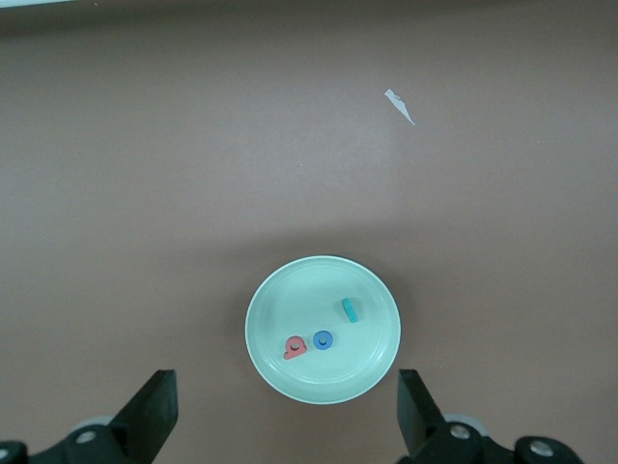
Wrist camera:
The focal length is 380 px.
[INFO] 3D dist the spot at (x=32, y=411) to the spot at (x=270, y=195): 453 mm
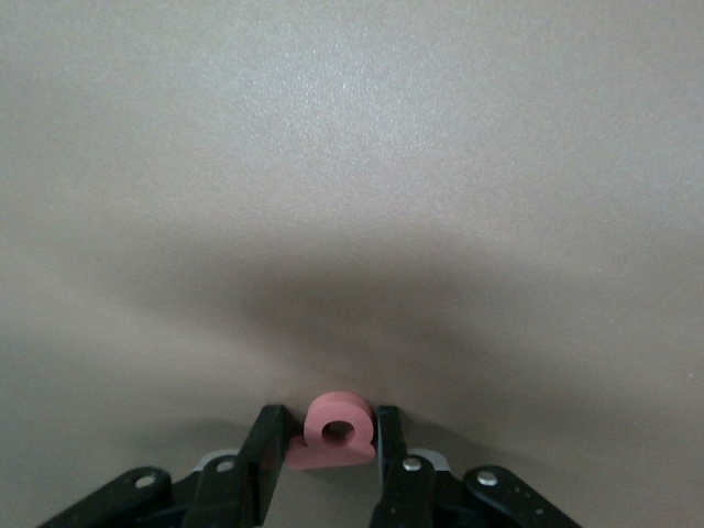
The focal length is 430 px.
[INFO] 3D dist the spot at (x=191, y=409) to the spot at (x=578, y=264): 146 mm
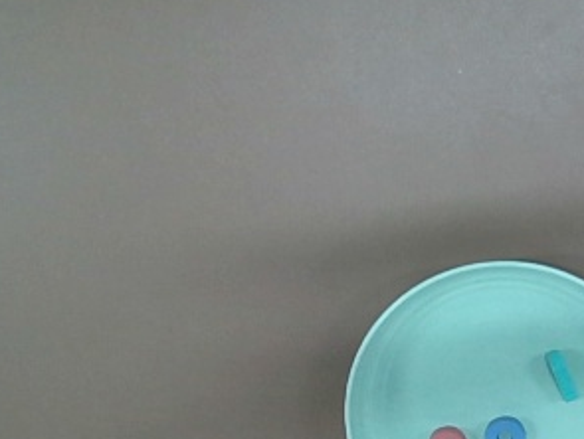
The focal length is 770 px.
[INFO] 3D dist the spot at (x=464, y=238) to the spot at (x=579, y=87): 115 mm
